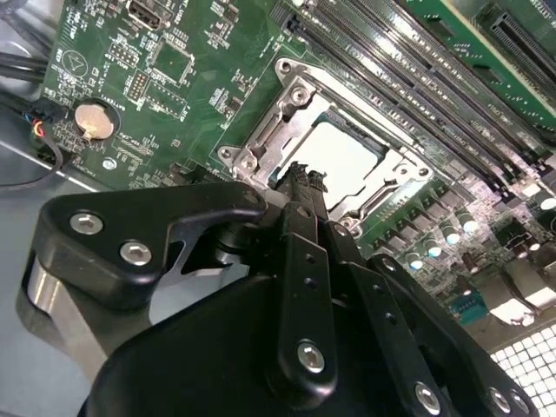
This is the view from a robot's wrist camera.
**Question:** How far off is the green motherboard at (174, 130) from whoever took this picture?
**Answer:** 7.3 inches

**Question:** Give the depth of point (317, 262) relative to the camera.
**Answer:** 3.6 inches

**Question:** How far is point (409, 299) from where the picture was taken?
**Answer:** 4.1 inches

